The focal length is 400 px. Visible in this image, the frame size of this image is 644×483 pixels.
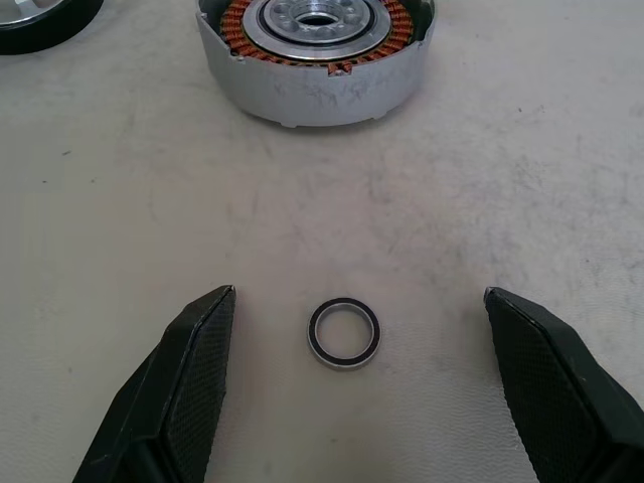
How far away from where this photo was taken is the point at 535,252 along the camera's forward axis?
12.2cm

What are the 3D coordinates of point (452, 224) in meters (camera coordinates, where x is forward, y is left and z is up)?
(0.127, -0.043, 0.004)

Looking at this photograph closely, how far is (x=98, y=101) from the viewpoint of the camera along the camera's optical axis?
0.157 meters

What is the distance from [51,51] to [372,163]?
15.6 cm

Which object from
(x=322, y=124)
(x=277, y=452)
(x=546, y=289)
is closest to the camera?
(x=277, y=452)

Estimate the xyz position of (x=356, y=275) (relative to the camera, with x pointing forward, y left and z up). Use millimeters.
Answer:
(116, -11, -11)

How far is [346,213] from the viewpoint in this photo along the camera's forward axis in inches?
5.06

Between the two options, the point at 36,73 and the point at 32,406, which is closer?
the point at 32,406

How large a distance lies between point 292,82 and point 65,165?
8.4 cm

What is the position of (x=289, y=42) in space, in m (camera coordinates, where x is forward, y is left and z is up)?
(0.147, 0.011, 0.072)

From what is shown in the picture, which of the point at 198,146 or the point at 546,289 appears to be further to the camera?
the point at 198,146

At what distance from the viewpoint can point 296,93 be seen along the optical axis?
0.438ft

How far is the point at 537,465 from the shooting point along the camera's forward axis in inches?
3.02

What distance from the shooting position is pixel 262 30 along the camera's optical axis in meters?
0.150

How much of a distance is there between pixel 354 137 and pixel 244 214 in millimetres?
53

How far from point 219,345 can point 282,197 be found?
0.187 feet

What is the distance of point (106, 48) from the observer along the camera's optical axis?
0.587 ft

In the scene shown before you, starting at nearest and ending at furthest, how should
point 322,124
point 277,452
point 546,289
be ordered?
1. point 277,452
2. point 546,289
3. point 322,124

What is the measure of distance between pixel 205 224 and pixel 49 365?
0.180ft

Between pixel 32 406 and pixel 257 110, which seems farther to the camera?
pixel 257 110

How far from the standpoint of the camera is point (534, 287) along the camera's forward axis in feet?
0.379

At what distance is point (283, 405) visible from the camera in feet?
0.309

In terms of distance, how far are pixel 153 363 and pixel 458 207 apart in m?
0.102
